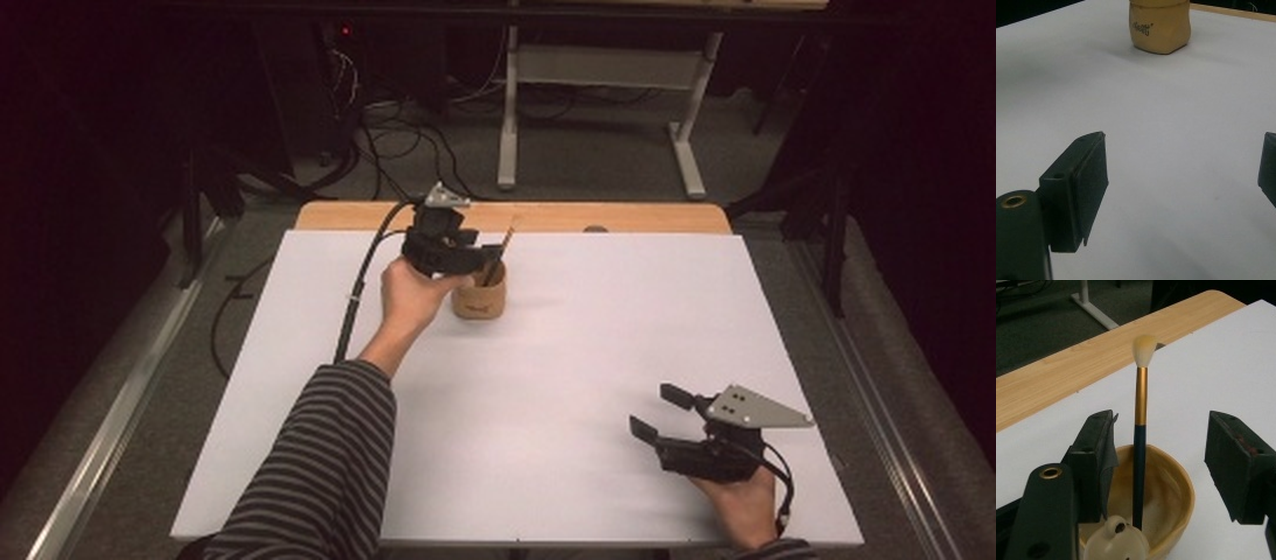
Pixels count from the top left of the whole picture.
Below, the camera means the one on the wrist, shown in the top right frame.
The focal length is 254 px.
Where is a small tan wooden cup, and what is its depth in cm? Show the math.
Location: (1158, 23)
Edge pixels: (1129, 27), (1190, 27)
Apparent span = 1190 - 1129 = 61 px
True span ~ 8.0 cm
Distance from the camera = focal length * true span / apparent span = 254 * 8.0 / 61 = 33.3 cm
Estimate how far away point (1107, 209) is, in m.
0.164
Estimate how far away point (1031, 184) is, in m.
0.185
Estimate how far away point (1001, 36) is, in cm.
43.6
